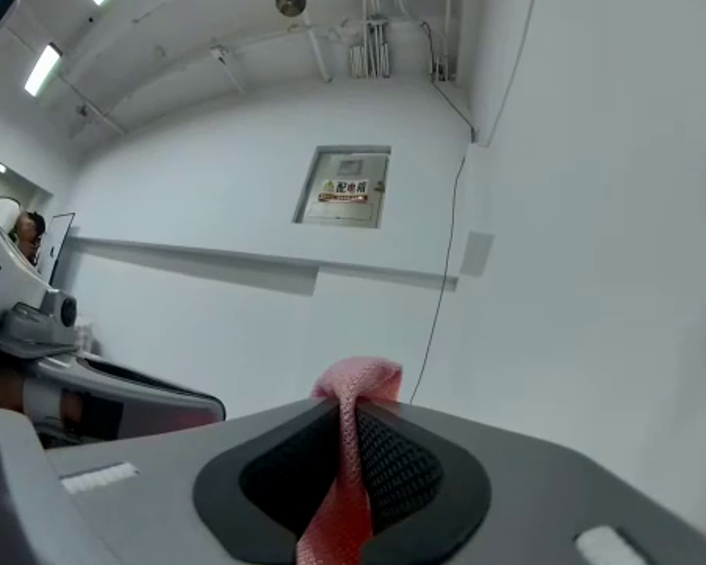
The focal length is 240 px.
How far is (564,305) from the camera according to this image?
0.414m

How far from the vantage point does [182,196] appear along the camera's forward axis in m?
1.470

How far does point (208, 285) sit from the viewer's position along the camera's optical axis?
1380 mm

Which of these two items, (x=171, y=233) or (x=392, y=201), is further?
(x=171, y=233)

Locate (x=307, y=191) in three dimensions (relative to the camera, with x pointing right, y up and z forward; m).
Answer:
(-0.259, 0.521, 1.287)

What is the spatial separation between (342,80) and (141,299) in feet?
7.628

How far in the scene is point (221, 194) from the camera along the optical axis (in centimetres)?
138.4

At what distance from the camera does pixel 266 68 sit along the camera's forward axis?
148.8 cm

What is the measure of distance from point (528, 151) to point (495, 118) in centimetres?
40.1

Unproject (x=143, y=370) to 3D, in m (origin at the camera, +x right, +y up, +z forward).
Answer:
(-1.520, -0.649, 1.323)

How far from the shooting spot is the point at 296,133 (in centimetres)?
140.9

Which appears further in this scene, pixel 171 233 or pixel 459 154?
pixel 171 233

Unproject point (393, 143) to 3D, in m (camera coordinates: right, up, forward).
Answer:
(0.240, 0.809, 1.243)

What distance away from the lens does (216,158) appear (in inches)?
59.18

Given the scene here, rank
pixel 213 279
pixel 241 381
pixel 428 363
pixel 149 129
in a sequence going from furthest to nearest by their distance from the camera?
1. pixel 149 129
2. pixel 213 279
3. pixel 241 381
4. pixel 428 363

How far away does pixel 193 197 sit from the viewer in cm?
143.8

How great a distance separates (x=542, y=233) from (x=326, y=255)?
86.8 centimetres

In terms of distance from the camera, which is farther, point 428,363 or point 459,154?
point 459,154

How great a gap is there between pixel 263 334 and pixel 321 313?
393mm

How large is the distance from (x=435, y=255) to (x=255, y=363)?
1079mm

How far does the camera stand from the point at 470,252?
93.7cm

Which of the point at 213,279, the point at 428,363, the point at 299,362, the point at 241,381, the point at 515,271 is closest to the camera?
the point at 515,271

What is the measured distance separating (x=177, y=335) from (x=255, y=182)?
1131 mm
